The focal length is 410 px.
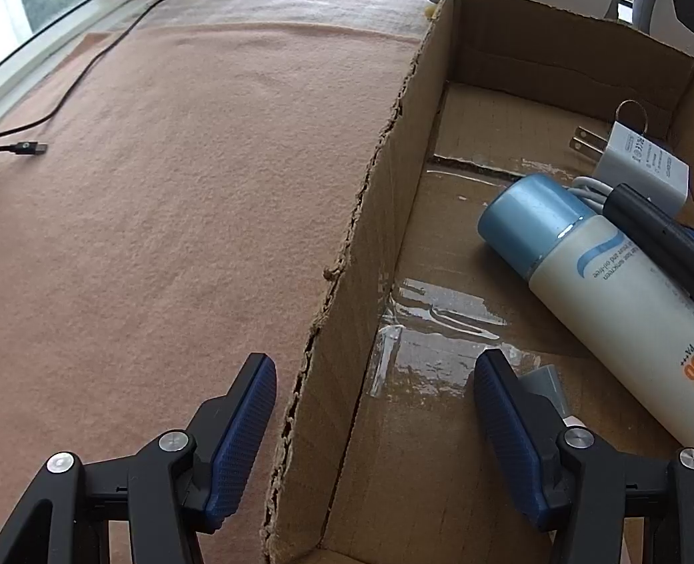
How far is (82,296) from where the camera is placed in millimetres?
162

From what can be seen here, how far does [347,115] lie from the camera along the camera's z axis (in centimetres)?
21.4

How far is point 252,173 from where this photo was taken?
19.4 cm

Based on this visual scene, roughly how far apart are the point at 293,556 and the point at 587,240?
126 mm

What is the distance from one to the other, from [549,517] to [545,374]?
0.062 meters

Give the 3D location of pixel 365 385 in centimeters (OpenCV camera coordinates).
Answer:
(0.6, 3.3, 13.1)

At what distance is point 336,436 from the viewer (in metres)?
0.108

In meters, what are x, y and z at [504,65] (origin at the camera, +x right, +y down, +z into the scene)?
(0.088, -0.124, 0.200)

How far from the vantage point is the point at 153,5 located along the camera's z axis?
0.358 meters

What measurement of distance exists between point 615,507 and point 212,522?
0.242ft

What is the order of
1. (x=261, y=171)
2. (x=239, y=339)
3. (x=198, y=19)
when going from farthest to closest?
(x=198, y=19), (x=261, y=171), (x=239, y=339)

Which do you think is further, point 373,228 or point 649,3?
point 649,3

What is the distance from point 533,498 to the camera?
6.5 centimetres

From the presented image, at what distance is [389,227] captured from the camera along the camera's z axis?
0.432 ft

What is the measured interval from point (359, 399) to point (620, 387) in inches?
3.74

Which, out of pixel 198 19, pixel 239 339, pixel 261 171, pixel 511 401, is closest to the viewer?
pixel 511 401

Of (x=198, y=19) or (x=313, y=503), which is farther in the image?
(x=198, y=19)

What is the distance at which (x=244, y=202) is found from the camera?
7.23 inches

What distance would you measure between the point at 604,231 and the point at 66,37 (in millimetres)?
538

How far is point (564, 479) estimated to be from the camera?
0.066 metres

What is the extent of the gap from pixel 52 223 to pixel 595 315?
0.261 metres

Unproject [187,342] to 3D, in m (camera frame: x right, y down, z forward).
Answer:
(-0.062, 0.023, 0.149)
